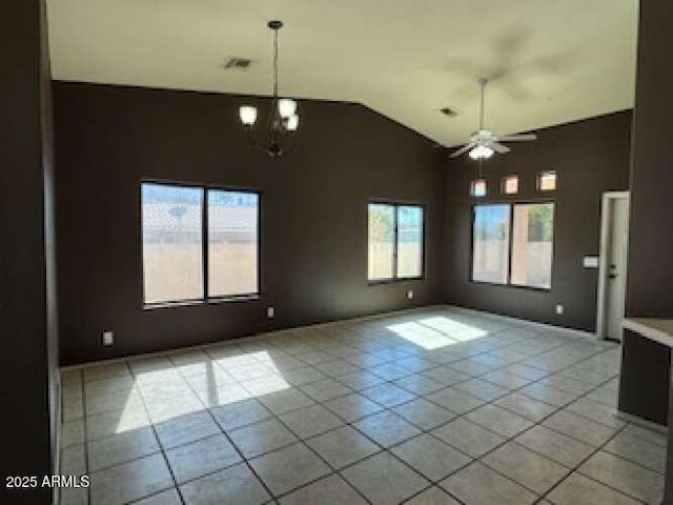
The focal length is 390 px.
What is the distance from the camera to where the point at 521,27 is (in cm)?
372

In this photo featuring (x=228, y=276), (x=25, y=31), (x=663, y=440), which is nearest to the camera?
(x=25, y=31)

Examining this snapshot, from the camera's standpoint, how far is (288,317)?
19.1 ft

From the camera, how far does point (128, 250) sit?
14.9 feet

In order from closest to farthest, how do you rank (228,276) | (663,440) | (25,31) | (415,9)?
(25,31)
(663,440)
(415,9)
(228,276)

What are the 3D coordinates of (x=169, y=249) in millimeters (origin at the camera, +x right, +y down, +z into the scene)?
(-2066, -33, 4887)

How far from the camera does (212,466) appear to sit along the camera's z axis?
2.56m

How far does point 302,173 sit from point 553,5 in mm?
3572

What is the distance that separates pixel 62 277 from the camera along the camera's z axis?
4.16 metres

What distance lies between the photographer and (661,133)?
2996mm

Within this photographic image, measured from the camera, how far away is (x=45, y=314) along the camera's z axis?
6.61ft

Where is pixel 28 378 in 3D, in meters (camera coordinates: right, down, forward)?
(-1.52, 0.62, 1.94)

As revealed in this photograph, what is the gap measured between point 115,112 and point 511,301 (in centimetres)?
636

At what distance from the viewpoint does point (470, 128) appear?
653 cm

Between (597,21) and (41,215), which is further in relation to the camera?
(597,21)

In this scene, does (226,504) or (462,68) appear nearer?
(226,504)

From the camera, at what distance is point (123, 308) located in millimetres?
4531

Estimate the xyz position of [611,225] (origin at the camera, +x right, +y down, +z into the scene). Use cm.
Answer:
(381, -37, 546)

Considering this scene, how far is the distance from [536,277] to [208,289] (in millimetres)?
5064

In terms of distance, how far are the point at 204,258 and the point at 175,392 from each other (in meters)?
1.92

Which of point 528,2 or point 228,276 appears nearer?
point 528,2

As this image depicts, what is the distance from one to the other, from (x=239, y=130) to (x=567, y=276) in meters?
5.19

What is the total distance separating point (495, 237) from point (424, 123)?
7.70ft
